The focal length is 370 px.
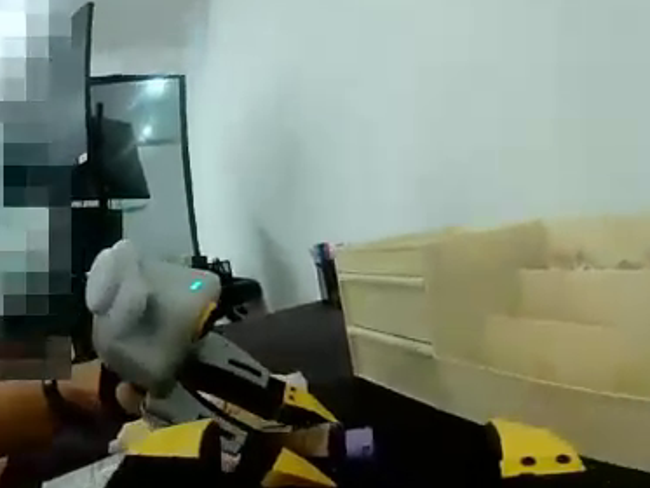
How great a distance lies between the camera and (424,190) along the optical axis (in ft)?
2.11

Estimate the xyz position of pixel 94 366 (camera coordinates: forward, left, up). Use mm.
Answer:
(201, 155, -79)

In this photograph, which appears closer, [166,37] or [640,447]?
[640,447]

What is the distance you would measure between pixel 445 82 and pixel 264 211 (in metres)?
0.90

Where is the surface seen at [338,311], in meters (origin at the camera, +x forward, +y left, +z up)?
(0.750, -0.028, -0.138)

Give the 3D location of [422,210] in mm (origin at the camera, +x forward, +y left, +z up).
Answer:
(652, -177, 63)

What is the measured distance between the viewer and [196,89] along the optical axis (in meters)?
2.13

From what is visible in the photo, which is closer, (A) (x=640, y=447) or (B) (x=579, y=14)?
(A) (x=640, y=447)

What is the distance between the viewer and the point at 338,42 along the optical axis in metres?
0.79

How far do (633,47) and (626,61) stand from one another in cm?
2.3

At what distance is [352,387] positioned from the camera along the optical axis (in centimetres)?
37.0

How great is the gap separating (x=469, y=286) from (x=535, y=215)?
0.25 m

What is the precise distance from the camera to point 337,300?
800mm

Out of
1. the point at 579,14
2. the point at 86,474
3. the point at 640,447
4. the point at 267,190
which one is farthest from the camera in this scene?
the point at 267,190

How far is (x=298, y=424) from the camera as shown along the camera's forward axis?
25.3 centimetres

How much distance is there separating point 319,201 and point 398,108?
0.37 meters

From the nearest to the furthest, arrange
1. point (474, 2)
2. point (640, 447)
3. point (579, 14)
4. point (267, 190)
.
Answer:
point (640, 447), point (579, 14), point (474, 2), point (267, 190)

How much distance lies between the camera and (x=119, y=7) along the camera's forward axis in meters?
1.58

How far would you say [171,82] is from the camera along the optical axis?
7.893 ft

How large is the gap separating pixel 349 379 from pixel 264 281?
3.590ft

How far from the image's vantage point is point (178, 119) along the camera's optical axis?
244.9 centimetres

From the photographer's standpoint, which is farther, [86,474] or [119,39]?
[119,39]

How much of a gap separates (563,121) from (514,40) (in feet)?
0.47
